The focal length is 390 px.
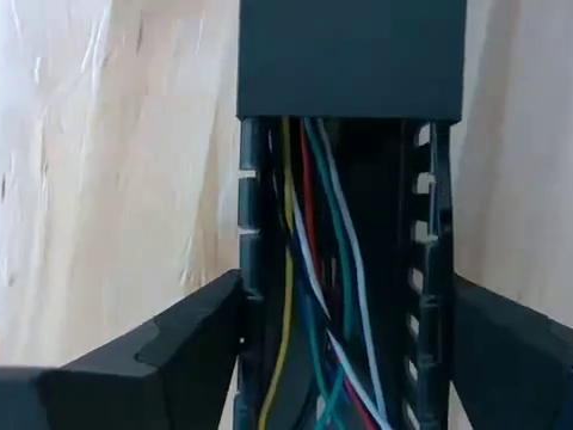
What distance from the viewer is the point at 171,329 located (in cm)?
6.9

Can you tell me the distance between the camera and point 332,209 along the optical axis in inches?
4.42

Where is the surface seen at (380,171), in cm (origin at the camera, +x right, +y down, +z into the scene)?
(2.8, -1.3, 11.5)

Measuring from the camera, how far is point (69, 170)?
0.147 m

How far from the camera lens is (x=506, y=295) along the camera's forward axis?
5.60 inches

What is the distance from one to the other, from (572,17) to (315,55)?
117mm

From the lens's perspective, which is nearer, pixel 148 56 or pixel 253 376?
pixel 253 376

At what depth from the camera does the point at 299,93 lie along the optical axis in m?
0.085

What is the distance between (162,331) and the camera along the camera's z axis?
68mm

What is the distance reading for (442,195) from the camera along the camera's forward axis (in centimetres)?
9.0

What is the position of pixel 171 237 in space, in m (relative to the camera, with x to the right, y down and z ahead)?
(-0.043, 0.008, 0.147)

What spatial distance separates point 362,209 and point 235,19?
85mm

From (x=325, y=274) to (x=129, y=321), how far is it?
0.082 metres

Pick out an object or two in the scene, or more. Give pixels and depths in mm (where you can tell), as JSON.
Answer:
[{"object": "flat black lid strip", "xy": [351, 59], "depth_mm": 84}, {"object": "cables", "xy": [310, 275]}]

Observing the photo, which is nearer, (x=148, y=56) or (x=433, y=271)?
(x=433, y=271)

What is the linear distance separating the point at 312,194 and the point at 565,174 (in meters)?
0.099

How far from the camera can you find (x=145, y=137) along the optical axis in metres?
0.145

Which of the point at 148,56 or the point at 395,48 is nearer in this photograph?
the point at 395,48
